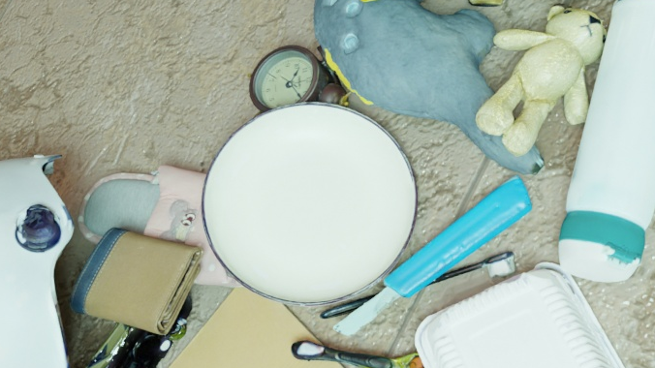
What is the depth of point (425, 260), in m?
0.738
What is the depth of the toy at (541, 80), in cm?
72.6
